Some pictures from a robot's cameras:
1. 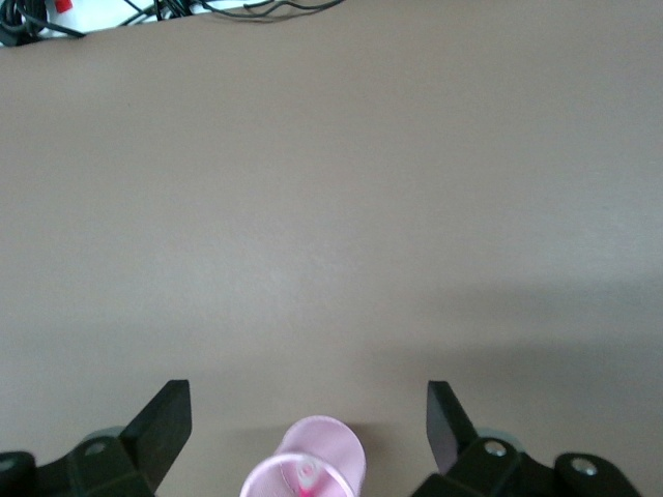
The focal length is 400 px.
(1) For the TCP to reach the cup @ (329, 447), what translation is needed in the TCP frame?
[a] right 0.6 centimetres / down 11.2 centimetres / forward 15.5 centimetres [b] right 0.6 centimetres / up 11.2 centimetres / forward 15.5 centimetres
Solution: [a] right 0.6 centimetres / down 11.2 centimetres / forward 15.5 centimetres
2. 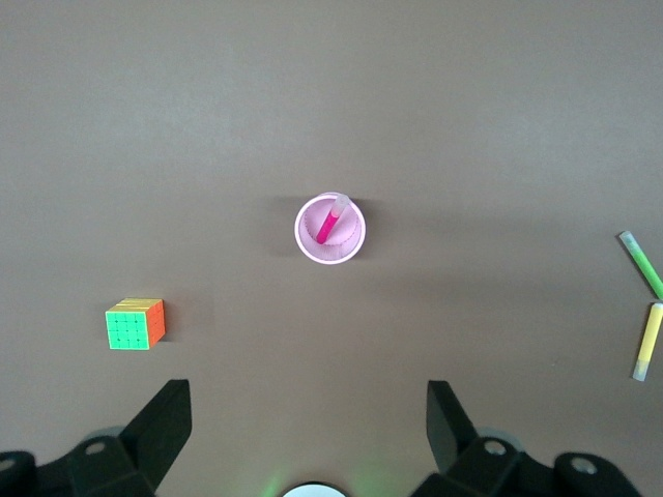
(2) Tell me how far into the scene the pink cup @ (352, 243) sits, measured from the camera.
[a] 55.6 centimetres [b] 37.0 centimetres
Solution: [a] 55.6 centimetres
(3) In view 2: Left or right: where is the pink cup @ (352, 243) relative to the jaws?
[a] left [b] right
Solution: [b] right
